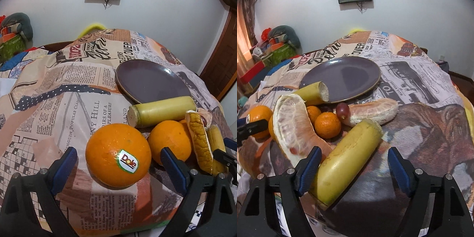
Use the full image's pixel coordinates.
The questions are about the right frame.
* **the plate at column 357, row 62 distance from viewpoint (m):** 0.277
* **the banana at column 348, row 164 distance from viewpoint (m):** 0.101
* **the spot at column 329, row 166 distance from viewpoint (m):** 0.096
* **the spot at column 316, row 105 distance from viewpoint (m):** 0.167
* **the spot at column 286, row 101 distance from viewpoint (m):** 0.124
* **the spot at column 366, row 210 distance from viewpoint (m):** 0.089
